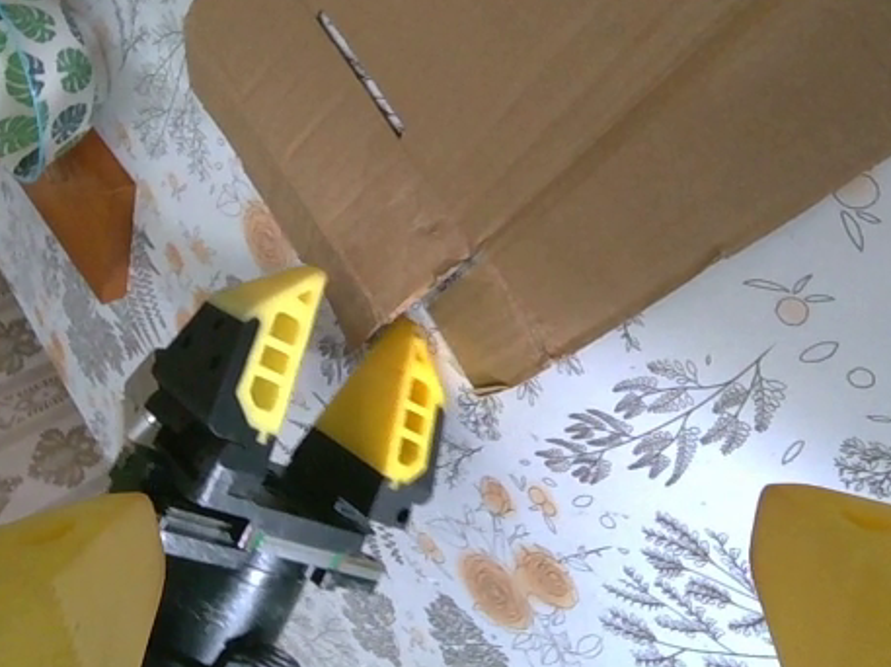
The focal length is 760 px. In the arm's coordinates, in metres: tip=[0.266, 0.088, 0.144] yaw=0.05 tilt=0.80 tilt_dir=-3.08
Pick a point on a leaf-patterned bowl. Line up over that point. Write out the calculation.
Leaf-patterned bowl: at (28, 71)
Spot straight below the gripper: (854, 211)
Error right in the image ≈ -0.363 m
Error up in the image ≈ -0.012 m, ignoring height (the point only appears above the landing spot because of the viewpoint)
Image right, in the arm's axes = (cos(yaw), sin(yaw)) = (cos(0.05), sin(0.05)) = (0.999, 0.050)
Image up, in the arm's axes = (-sin(yaw), cos(yaw)) = (-0.050, 0.999)
Move = error right · image right + error up · image up = -0.363 · (0.999, 0.050) + (-0.012) · (-0.050, 0.999) = (-0.362, -0.030) m
Goal = tip + move = (0.266, 0.088) + (-0.362, -0.030) = (-0.096, 0.058) m
Length of the move = √((-0.362)² + (-0.030)²) = 0.363 m
Lined up to begin with (within 0.02 m)? 0.363 ≥ 0.02, so no
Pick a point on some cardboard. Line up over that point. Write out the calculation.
Cardboard: at (648, 6)
Spot straight below the gripper: (854, 211)
Error right in the image ≈ -0.059 m
Error up in the image ≈ 0.041 m
Image right, in the arm's axes = (cos(yaw), sin(yaw)) = (cos(0.05), sin(0.05)) = (0.999, 0.050)
Image up, in the arm's axes = (-sin(yaw), cos(yaw)) = (-0.050, 0.999)
Move = error right · image right + error up · image up = -0.059 · (0.999, 0.050) + 0.041 · (-0.050, 0.999) = (-0.061, 0.038) m
Goal = tip + move = (0.266, 0.088) + (-0.061, 0.038) = (0.205, 0.126) m
Length of the move = √((-0.061)² + 0.038²) = 0.072 m
Lined up to begin with (within 0.02 m)? 0.072 ≥ 0.02, so no
